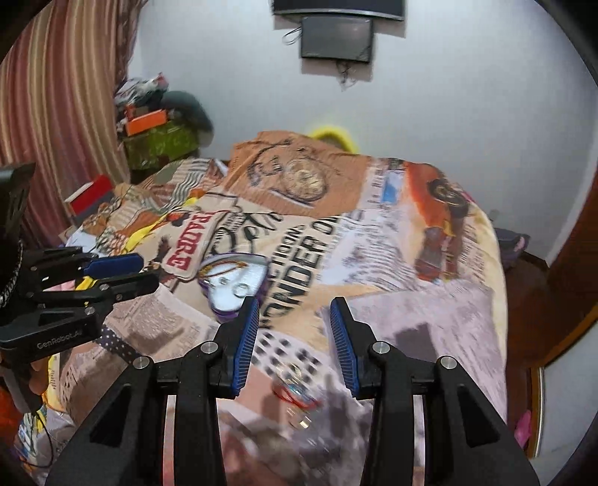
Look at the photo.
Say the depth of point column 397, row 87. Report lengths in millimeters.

~958 mm

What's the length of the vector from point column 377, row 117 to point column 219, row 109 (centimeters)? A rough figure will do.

~108 cm

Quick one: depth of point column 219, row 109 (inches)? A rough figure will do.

~55 in

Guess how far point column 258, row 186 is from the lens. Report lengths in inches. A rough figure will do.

~22 in

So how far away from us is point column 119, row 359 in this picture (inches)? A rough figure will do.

~8 in

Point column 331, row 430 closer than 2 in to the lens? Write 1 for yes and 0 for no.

0

